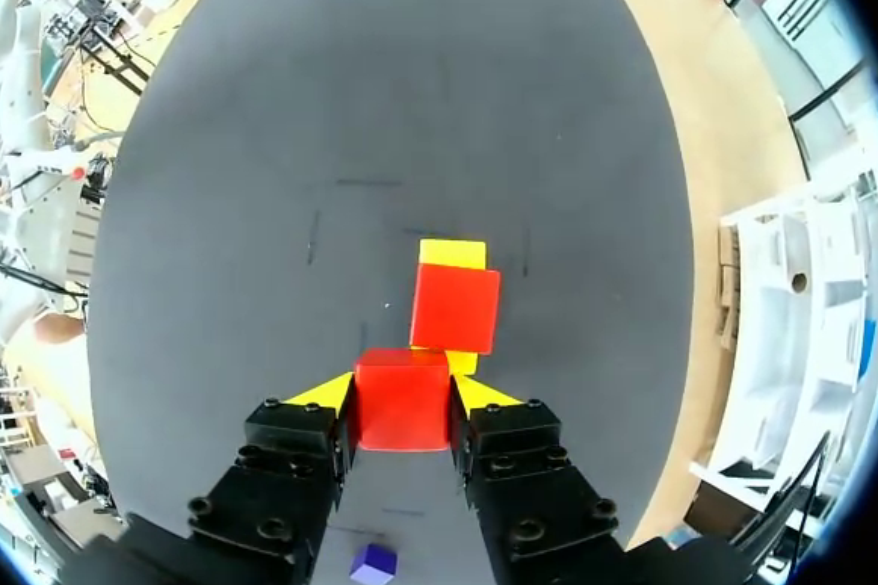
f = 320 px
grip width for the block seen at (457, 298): 2.9 centimetres
